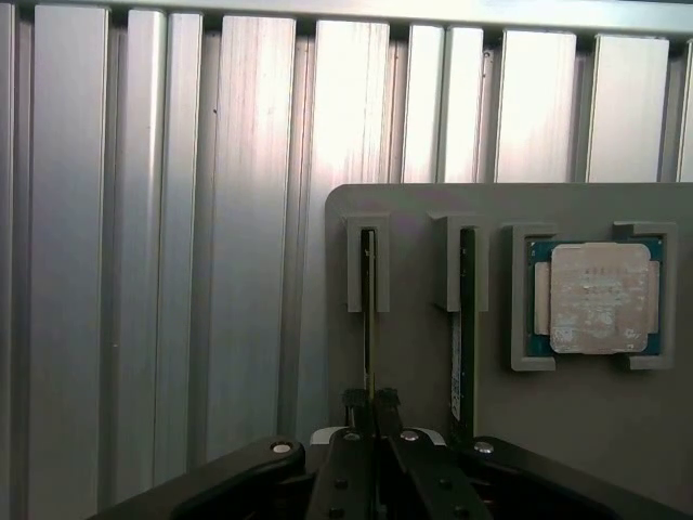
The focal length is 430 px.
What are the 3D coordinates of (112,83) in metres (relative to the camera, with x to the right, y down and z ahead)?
(-0.101, -0.078, 0.182)

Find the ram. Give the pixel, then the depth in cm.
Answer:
(370, 313), 15.6 cm

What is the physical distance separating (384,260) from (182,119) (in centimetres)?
10.7

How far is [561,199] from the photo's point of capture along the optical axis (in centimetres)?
17.6

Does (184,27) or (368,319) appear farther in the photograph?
(184,27)

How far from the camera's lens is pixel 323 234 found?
18.3 cm

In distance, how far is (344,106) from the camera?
18.2cm

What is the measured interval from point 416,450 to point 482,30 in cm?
17.0

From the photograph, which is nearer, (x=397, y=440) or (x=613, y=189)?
(x=397, y=440)

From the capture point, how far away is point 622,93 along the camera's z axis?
181 mm

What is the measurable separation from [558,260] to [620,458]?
9.3 cm

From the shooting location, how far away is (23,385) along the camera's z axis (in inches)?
7.35

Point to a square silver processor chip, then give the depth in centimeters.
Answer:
(592,298), 16.4 centimeters

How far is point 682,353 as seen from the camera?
0.18 m

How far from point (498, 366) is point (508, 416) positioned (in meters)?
0.02

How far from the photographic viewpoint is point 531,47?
180 mm

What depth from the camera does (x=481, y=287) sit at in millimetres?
154

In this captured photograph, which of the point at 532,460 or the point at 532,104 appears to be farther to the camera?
the point at 532,104

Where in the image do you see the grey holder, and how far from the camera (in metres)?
(412, 212), 0.176 metres

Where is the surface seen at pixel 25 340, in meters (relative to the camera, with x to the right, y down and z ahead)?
(-0.141, 0.033, 0.186)
